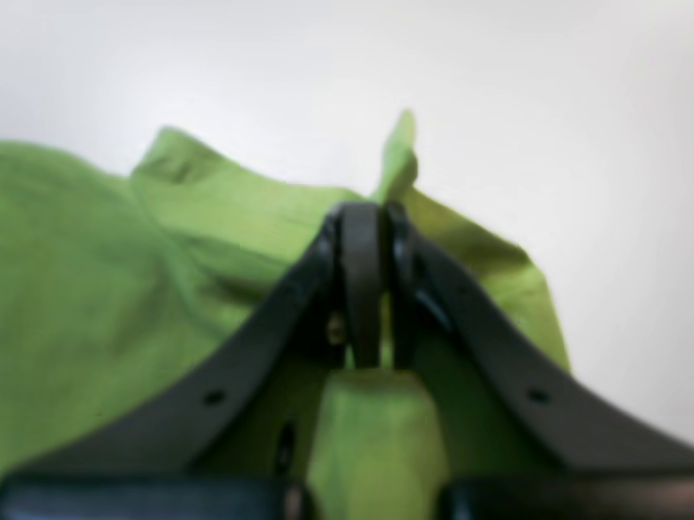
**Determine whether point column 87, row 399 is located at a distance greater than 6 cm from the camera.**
Yes

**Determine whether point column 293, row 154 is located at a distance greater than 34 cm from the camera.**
No

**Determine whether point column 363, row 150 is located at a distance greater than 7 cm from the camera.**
Yes

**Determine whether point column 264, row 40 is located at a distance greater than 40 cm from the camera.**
No

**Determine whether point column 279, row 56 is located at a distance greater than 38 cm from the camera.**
No

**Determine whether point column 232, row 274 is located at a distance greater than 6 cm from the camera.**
Yes

